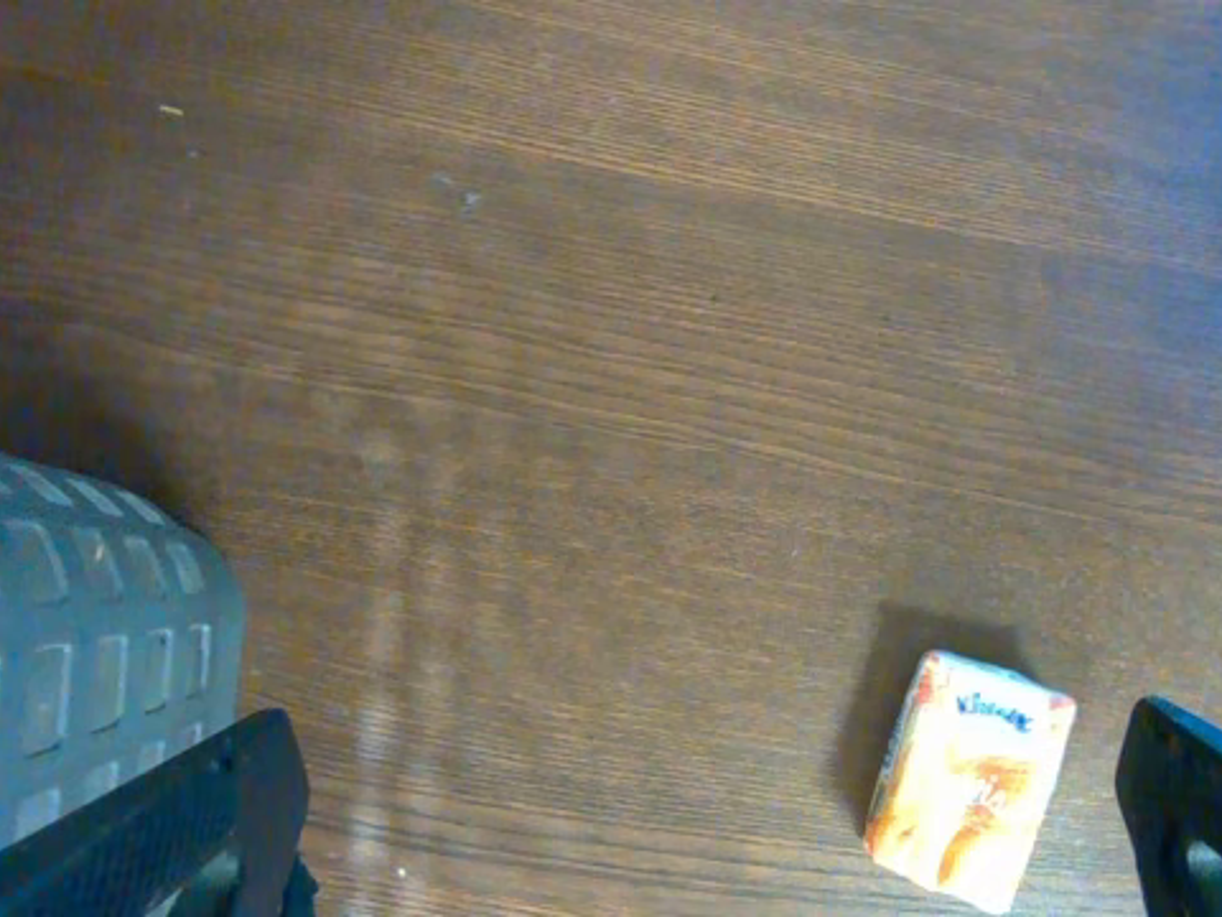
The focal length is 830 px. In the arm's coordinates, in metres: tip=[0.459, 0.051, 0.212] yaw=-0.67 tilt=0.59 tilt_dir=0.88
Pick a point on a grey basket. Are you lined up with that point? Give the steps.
Grey basket: at (72, 612)
Where the gripper would land: (705, 630)
Gap right in the picture: about -0.160 m
Gap up in the picture: about 0.010 m
Picture right, in the arm's axes = (cos(yaw), sin(yaw)) = (cos(-0.67), sin(-0.67)) = (0.784, -0.621)
Picture up, in the arm's axes = (-sin(yaw), cos(yaw)) = (0.621, 0.784)
Move = gap right * picture right + gap up * picture up = -0.160 * (0.784, -0.621) + 0.010 * (0.621, 0.784) = (-0.119, 0.107) m
New position = tip + move = (0.459, 0.051) + (-0.119, 0.107) = (0.340, 0.158) m
Length of the move = sqrt((-0.119)^2 + 0.107^2) = 0.160 m
Lined up (within 0.02 m)? 0.160 >= 0.02, so no
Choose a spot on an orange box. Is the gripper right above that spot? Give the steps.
Orange box: at (983, 727)
Where the gripper would land: (705, 630)
Gap right in the picture: about 0.097 m
Gap up in the picture: about -0.030 m
Picture right, in the arm's axes = (cos(yaw), sin(yaw)) = (cos(-0.67), sin(-0.67)) = (0.784, -0.621)
Picture up, in the arm's axes = (-sin(yaw), cos(yaw)) = (0.621, 0.784)
Move = gap right * picture right + gap up * picture up = 0.097 * (0.784, -0.621) + (-0.030) * (0.621, 0.784) = (0.057, -0.084) m
New position = tip + move = (0.459, 0.051) + (0.057, -0.084) = (0.516, -0.033) m
Length of the move = sqrt(0.057^2 + (-0.084)^2) = 0.102 m
Lined up (within 0.02 m)? 0.102 >= 0.02, so no
